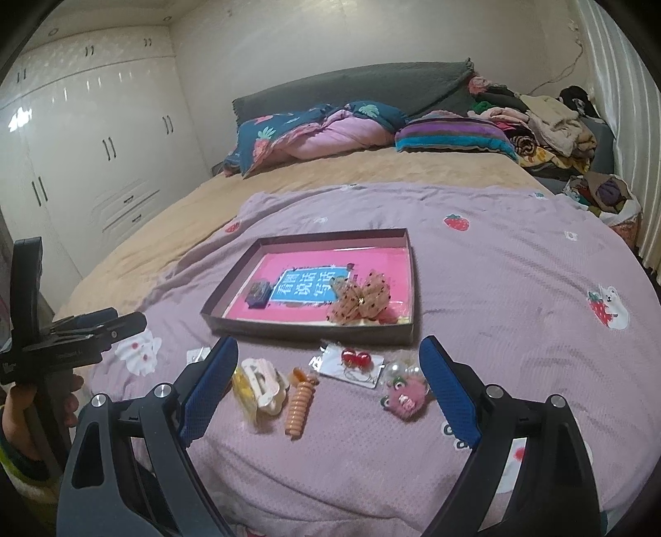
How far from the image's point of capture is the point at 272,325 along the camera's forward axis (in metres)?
0.311

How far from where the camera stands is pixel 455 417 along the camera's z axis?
0.071 metres

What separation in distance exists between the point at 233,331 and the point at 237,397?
113 mm

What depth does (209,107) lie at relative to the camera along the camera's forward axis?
2139 millimetres

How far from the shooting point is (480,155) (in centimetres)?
91.5

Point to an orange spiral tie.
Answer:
[300, 407]

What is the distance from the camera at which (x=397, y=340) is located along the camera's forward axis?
0.929 feet

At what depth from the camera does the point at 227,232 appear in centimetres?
62.6

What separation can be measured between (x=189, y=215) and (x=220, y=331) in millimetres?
865

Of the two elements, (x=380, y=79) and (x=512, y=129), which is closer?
(x=512, y=129)

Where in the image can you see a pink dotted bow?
[364,295]

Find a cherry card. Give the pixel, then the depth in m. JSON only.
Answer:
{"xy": [355, 364], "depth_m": 0.268}

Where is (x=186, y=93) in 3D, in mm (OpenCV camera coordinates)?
(-1649, -2064, 2052)

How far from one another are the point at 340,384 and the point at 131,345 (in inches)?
16.04

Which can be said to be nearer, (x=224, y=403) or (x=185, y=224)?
(x=224, y=403)

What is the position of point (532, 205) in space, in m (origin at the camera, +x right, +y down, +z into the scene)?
(0.527, -0.171, 0.482)

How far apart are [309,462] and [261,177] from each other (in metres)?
1.317

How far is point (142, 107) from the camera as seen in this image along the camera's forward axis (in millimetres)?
1611

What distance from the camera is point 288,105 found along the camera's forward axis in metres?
1.867

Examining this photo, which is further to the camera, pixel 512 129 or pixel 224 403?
pixel 512 129
